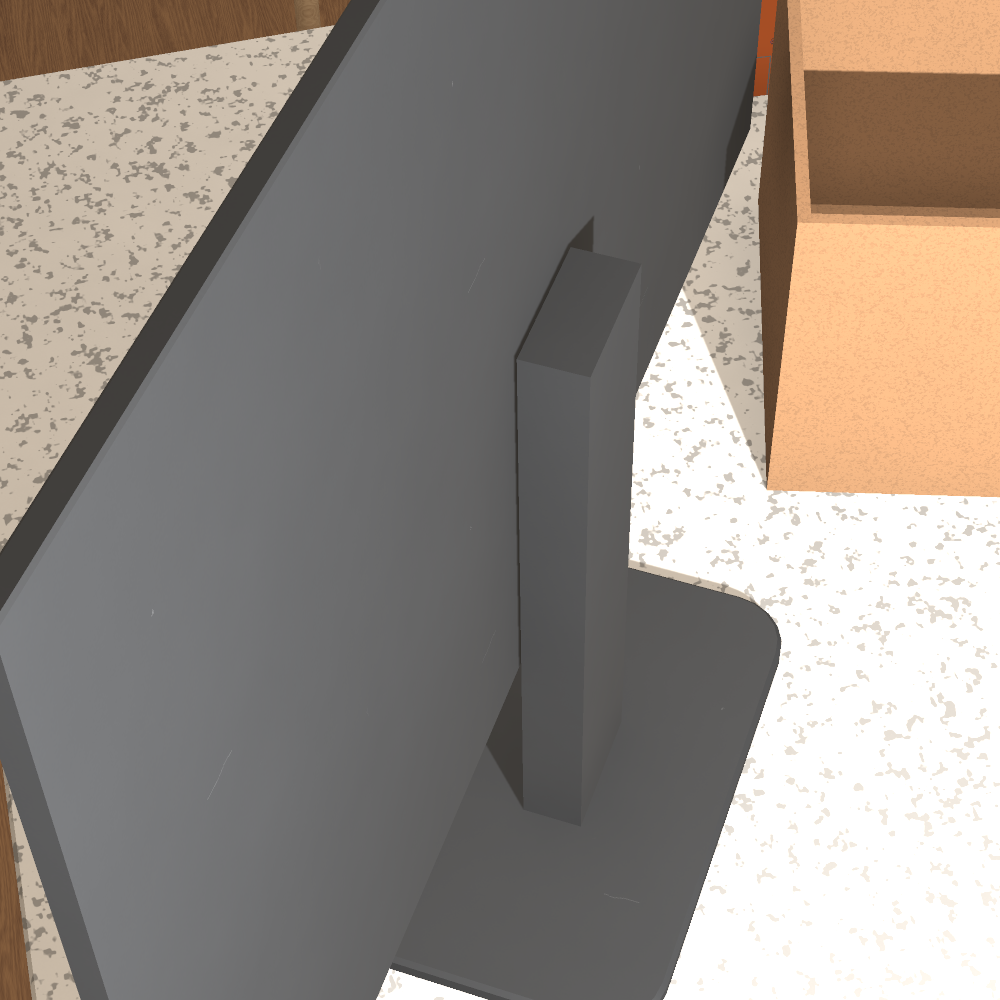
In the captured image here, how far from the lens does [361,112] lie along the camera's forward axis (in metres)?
0.527

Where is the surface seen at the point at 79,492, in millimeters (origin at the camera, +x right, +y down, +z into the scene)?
(-80, -1, 429)

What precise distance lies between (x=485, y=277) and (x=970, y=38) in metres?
0.504

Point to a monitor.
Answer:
(398, 540)

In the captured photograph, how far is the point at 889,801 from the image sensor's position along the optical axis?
945mm

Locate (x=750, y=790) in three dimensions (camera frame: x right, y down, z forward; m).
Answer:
(0.105, 0.122, 0.949)

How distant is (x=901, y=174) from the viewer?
1158 millimetres

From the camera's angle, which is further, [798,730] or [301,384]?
[798,730]

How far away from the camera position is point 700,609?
99.9 cm

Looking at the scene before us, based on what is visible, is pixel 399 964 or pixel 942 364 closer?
pixel 399 964

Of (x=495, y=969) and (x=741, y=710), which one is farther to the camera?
(x=741, y=710)

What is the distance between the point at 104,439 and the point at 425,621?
0.278 meters

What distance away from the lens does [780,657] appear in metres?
0.993

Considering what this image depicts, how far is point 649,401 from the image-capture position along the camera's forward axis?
1.093 metres

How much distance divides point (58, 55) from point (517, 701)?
75.38 inches

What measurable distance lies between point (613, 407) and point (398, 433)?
0.529 ft

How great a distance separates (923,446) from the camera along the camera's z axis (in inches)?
40.40

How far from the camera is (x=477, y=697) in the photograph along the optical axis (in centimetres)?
80.4
